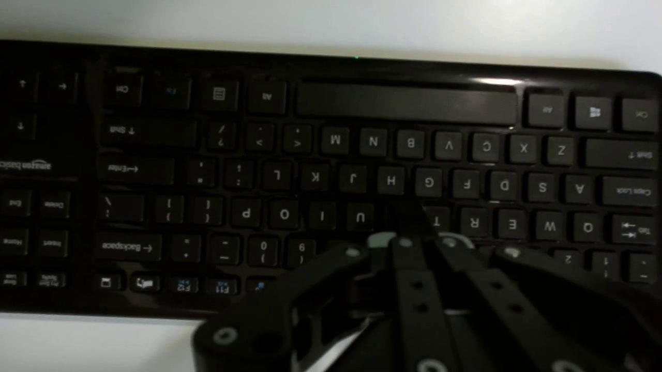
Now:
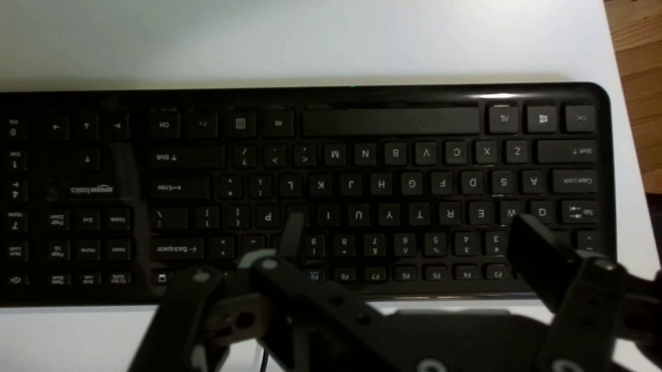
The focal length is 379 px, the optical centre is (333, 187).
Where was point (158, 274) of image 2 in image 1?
[101, 277]
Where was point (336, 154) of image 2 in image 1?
[336, 139]
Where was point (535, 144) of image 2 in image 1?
[582, 143]
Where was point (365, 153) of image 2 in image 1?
[373, 140]
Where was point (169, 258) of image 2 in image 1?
[116, 258]
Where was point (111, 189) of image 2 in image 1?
[49, 166]
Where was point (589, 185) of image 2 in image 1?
[647, 198]
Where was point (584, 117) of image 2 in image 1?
[645, 114]
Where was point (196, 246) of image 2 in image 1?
[152, 244]
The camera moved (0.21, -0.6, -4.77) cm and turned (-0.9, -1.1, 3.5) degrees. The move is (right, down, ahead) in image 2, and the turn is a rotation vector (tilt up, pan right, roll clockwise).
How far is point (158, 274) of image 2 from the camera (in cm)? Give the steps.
Same point in image 1: (101, 277)
Lens distortion: small
Without the rotation = (101, 277) rotated by (0.9, 1.1, -3.5) degrees = (117, 283)
Shift in x = 117 - 158 = -41 px
Pixels from centre = 117 - 333 = -216 px
Depth = (focal length * move right - pixels from centre * move ahead) / shift = (379 * 0.21 - (-216) * (-4.77)) / (-41) = (79.59 - 1030.32) / (-41) = -950.73 / (-41) = 23.2 cm
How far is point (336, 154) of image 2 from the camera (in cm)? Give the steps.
Same point in image 1: (336, 139)
Lens distortion: small
Without the rotation = (336, 139) rotated by (0.9, 1.1, -3.5) degrees = (340, 133)
Shift in y = 133 - 154 = -21 px
Pixels from centre = 133 - 187 = -54 px
Depth = (focal length * move down - pixels from centre * move ahead) / shift = (379 * (-0.6) - (-54) * (-4.77)) / (-21) = (-227.4 - 257.58) / (-21) = -484.98 / (-21) = 23.1 cm
